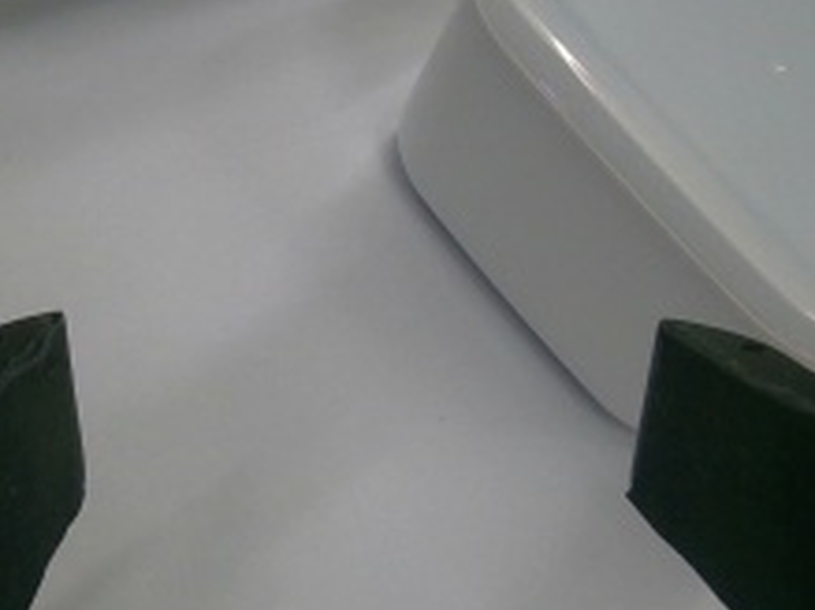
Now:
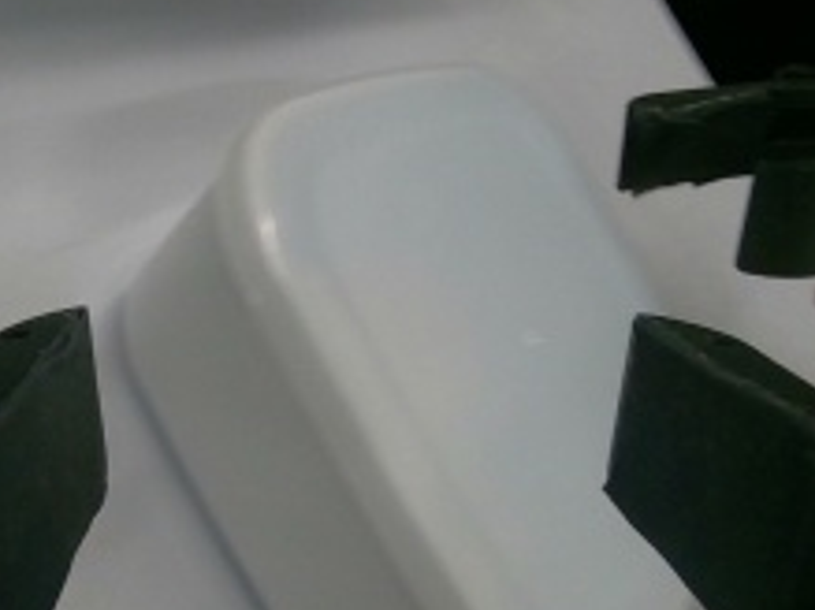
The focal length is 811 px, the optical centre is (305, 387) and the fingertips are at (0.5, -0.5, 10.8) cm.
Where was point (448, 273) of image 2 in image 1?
[685, 16]
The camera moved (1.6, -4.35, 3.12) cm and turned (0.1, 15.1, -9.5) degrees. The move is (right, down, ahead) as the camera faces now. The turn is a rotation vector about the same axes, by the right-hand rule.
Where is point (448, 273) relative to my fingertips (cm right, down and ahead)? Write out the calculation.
Same point in image 1: (685, 16)
Lens distortion: small
Without the rotation = (685, 16) rotated by (-0.1, -15.1, 9.5) degrees = (498, 95)
Parallax in y = 95 - 273 = -178 px
Pixels from centre = 95 - 387 = -292 px
Depth = (focal length × move down - pixels from centre × move ahead) / parallax = (811 × (-4.35) - (-292) × 3.12) / (-178) = (-3527.85 - (-911.04)) / (-178) = -2616.81 / (-178) = 14.7 cm
Right of the camera = (x - centre x) × depth / focal length = (448 - 305) × 14.7 / 811 = 2.6 cm
Down from the camera = (y - centre y) × depth / focal length = (273 - 387) × 14.7 / 811 = -2.1 cm
From the fingertips = (right, down, depth) - fingertips = (2.6, -2.1, 14.7) - (0.5, -0.5, 10.8) = (2.1, -1.6, 3.9) cm
Would the fingertips close on that exact spot? no
